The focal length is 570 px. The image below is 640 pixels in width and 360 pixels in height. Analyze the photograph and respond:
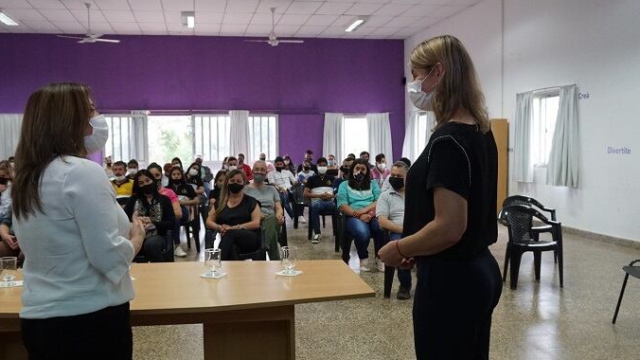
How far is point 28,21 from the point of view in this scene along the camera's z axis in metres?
12.1

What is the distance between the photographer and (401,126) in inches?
602

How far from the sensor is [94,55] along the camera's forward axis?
13.8 m

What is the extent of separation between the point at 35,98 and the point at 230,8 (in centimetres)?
1017

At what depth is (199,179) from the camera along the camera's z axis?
9.70 meters

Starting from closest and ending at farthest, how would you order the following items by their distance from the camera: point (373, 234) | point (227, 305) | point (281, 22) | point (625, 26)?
point (227, 305) → point (373, 234) → point (625, 26) → point (281, 22)

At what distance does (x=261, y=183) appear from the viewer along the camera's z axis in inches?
256

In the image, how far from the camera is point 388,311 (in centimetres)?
473

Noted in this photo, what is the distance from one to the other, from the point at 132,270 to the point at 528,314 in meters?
3.20

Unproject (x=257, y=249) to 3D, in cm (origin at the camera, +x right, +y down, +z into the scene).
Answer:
(-61, 68, 556)

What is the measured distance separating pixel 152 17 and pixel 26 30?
11.4 feet

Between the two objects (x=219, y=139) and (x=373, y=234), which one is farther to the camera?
(x=219, y=139)

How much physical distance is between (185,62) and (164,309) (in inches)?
502

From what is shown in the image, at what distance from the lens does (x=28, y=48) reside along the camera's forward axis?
44.2ft

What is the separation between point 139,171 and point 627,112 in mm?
6204

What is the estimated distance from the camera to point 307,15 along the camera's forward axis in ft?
39.6

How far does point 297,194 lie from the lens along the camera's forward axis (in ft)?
31.1

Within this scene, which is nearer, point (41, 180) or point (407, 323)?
point (41, 180)

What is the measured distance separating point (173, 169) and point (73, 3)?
485cm

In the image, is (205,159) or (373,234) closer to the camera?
(373,234)

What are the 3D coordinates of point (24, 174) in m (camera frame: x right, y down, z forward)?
(-0.85, -0.01, 1.62)

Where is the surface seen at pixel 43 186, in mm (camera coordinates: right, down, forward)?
(-775, 17, 1586)

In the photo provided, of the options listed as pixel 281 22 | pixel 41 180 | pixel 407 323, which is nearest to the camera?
pixel 41 180
